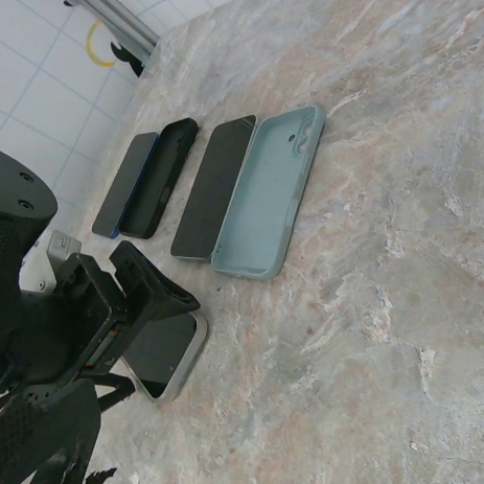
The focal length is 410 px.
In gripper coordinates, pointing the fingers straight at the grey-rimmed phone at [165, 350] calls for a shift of 10.4cm left and 14.2cm down.
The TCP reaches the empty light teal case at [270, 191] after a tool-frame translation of 2.1cm left, 3.3cm down and 26.0cm forward.
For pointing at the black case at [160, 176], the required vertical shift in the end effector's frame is down.
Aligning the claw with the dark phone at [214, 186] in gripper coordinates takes 7.6cm left and 4.1cm down.
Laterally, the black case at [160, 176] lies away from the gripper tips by 15.7cm left.
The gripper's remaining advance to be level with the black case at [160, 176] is 39.3cm.
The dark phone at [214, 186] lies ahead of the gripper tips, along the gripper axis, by 30.1cm.
